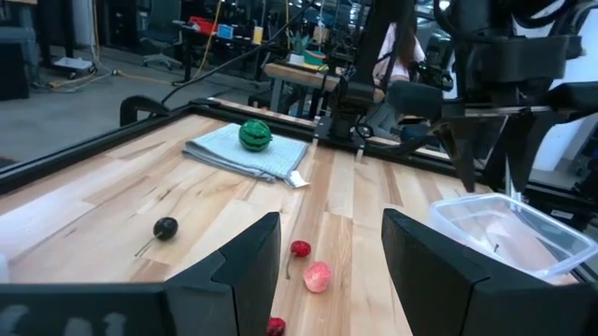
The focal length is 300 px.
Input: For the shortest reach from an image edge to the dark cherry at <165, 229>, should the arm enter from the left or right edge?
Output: left
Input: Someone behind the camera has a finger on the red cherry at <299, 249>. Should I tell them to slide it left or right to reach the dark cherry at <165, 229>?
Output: left
